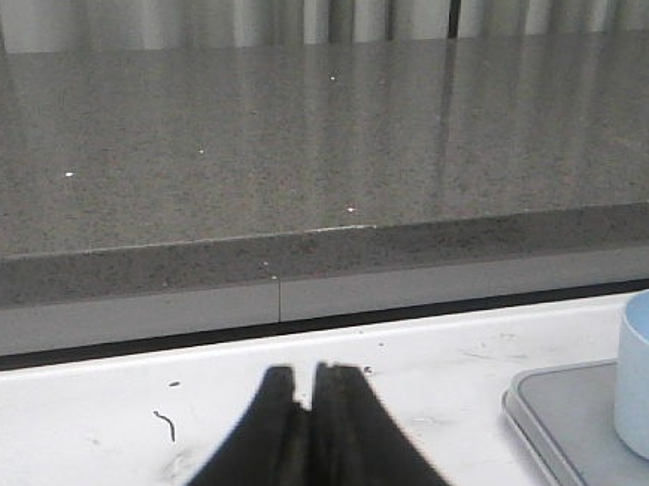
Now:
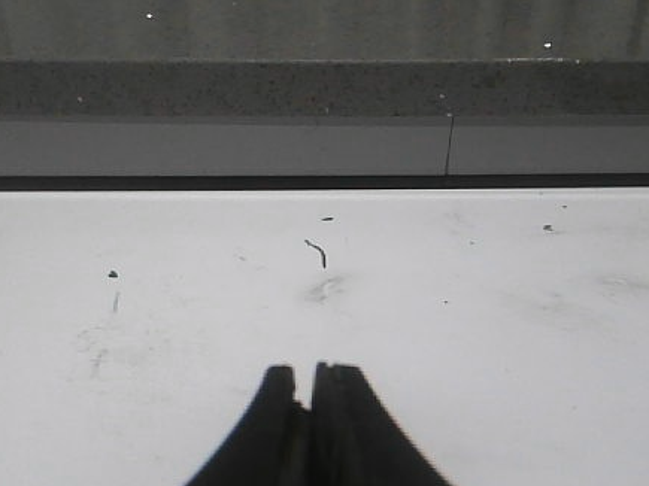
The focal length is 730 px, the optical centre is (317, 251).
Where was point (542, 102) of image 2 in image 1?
[351, 259]
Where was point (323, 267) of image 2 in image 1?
[172, 441]
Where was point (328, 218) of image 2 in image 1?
[175, 383]
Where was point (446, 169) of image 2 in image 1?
[280, 317]
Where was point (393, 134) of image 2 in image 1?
[227, 297]
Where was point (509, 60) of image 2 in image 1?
[319, 230]
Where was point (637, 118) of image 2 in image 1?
[430, 264]
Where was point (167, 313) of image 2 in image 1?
out of view
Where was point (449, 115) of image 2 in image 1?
[275, 277]
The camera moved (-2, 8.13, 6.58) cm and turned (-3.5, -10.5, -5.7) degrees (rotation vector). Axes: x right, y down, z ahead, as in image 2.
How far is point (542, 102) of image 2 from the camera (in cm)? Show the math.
Match in image 1: (351, 259)
Lens distortion: small
Without the rotation = (351, 259) rotated by (3.5, 10.5, 5.7) degrees = (489, 224)
Shift in y = 224 - 102 = 122 px
Pixels from centre = 224 - 251 = -27 px
Depth = (focal length × move down - pixels from centre × move ahead) / shift = (730 × 8.13 - (-27) × 6.58) / 122 = (5934.9 - (-177.66)) / 122 = 6112.56 / 122 = 50.1 cm
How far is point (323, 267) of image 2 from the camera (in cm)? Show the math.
Match in image 1: (172, 441)
Lens distortion: small
Without the rotation = (172, 441) rotated by (3.5, 10.5, 5.7) degrees = (293, 382)
Shift in y = 382 - 267 = 115 px
Pixels from centre = 382 - 251 = 131 px
Depth = (focal length × move down - pixels from centre × move ahead) / shift = (730 × 8.13 - 131 × 6.58) / 115 = (5934.9 - 861.98) / 115 = 5072.92 / 115 = 44.1 cm
